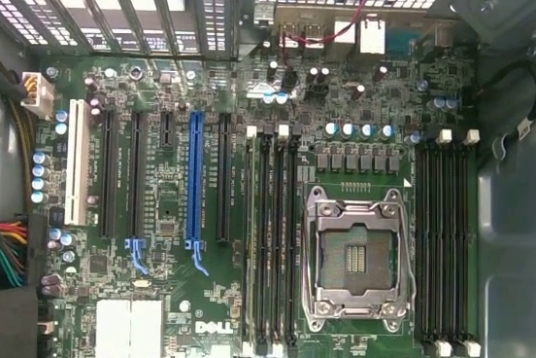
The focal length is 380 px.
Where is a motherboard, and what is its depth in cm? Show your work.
Position in the image: (265, 204)
Endpoints: (49, 249), (475, 242)
Size in pixels = √((475 − 49)² + (249 − 242)²) = 426 px
Actual size ≈ 30.5 cm
Depth = focal length × actual size / size in pixels = 380 × 30.5 / 426 = 27.2 cm
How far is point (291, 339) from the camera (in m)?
0.262
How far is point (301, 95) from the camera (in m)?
0.280
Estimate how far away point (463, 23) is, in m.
0.259
